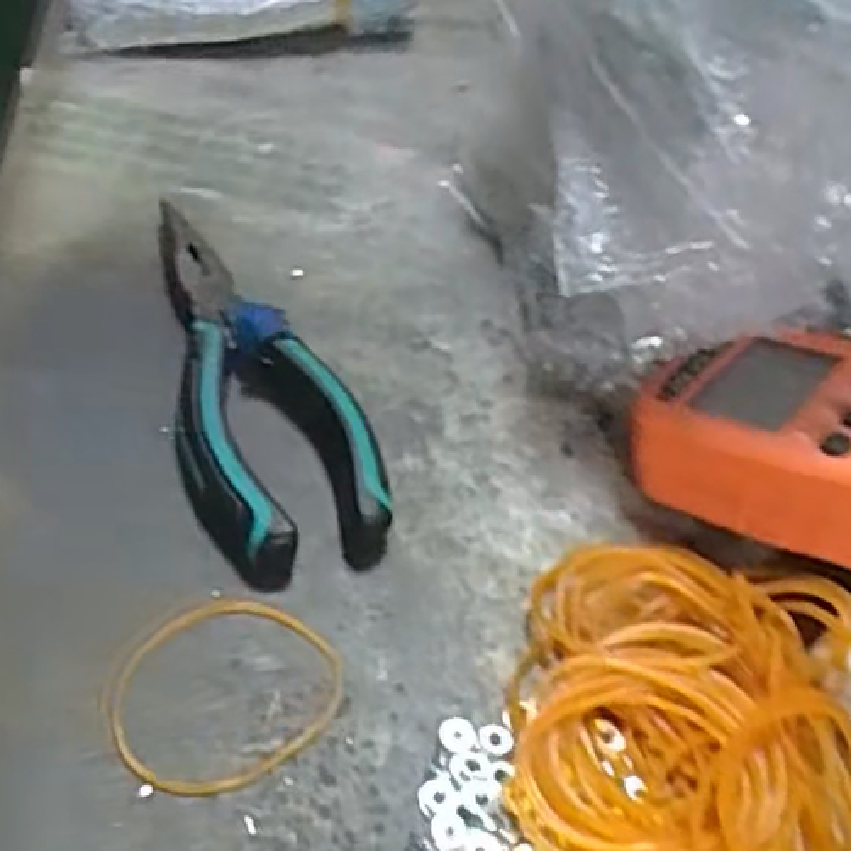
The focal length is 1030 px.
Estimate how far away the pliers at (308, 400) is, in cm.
32.8
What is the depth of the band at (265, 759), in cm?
26.4
